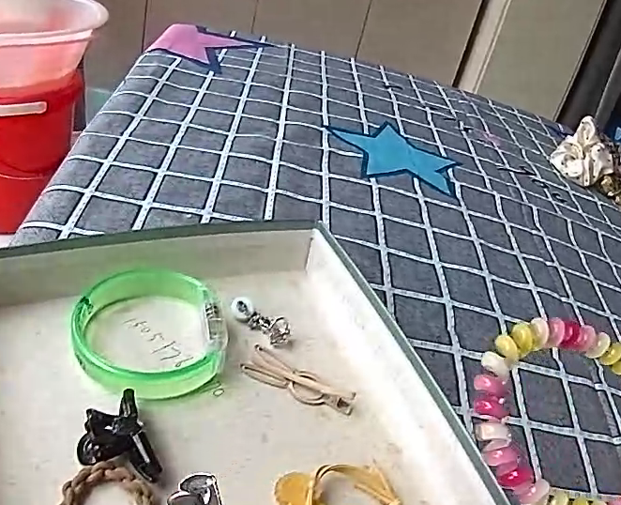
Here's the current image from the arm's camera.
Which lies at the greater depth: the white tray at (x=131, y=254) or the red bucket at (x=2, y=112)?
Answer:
the red bucket
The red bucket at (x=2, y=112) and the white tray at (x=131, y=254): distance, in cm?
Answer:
87.2 centimeters
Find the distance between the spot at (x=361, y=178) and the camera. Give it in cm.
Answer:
46.4 centimeters
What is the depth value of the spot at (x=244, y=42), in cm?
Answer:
70.8 centimeters
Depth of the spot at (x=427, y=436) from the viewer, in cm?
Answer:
25.1 centimeters
